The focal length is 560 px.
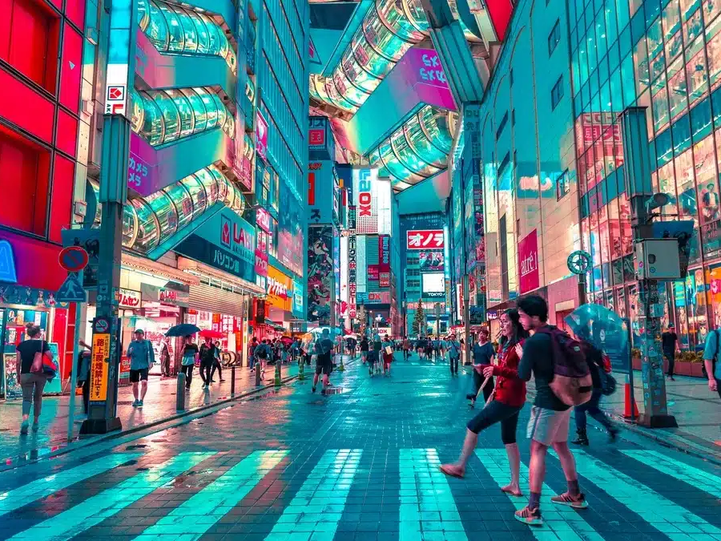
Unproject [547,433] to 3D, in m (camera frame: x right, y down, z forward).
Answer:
(1.54, 1.34, 4.54)

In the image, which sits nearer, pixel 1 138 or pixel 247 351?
pixel 1 138

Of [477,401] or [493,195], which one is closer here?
[477,401]

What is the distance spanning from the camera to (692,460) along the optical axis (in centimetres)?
662

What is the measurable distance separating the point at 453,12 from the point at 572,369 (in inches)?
2095

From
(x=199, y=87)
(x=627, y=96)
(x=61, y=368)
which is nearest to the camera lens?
(x=61, y=368)

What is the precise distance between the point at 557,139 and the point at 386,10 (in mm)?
45502

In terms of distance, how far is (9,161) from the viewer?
15.8 meters

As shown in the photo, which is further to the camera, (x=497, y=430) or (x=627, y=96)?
(x=627, y=96)

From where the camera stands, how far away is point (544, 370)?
4.52 meters

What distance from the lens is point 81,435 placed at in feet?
30.6

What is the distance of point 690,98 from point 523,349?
18461 millimetres

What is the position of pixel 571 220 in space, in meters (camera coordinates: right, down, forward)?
(11.92, -2.80, 30.94)

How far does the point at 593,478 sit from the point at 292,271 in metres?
49.5

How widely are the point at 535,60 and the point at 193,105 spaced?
77.0ft

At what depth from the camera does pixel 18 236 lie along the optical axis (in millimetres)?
15456

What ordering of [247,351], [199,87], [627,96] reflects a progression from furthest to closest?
[247,351] > [199,87] > [627,96]

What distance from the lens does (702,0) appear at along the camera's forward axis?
58.0 feet

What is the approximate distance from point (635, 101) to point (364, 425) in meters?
19.6

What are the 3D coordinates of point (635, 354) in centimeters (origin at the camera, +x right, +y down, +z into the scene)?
(1177, 360, 2329)

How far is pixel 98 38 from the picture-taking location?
62.6 feet

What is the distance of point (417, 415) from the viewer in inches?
454

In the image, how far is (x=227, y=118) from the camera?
103ft
